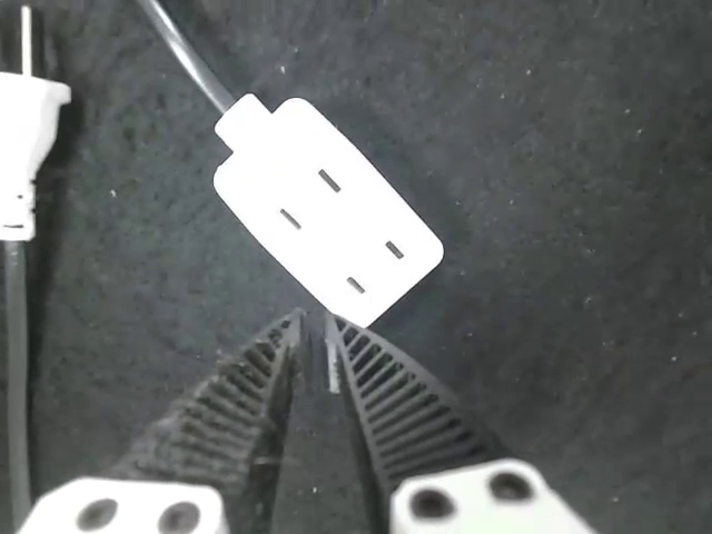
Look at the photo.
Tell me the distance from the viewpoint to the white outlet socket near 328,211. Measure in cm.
12.0
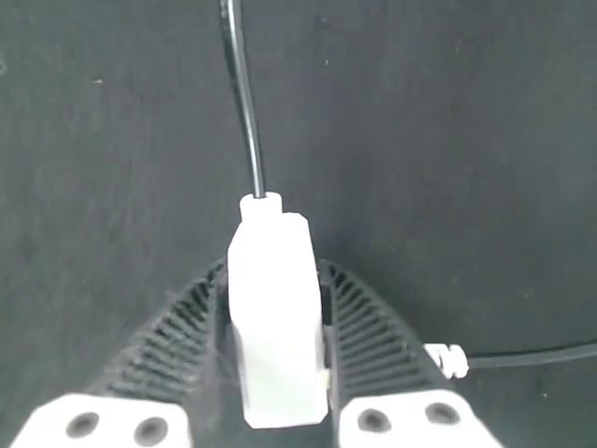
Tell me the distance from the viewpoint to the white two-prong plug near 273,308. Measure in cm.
10.3
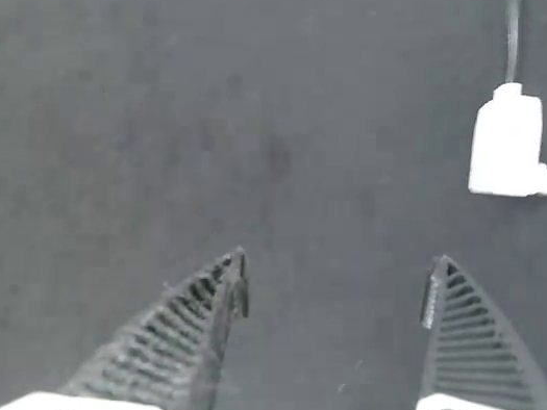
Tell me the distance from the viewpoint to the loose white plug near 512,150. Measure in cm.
23.4
